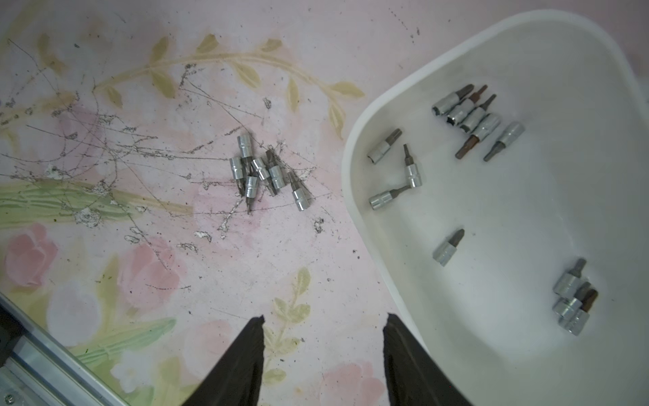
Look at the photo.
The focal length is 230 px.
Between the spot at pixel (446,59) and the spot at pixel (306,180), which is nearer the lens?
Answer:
the spot at pixel (446,59)
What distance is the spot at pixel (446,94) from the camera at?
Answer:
18.1 centimeters
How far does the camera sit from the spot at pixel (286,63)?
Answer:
19.7 centimeters
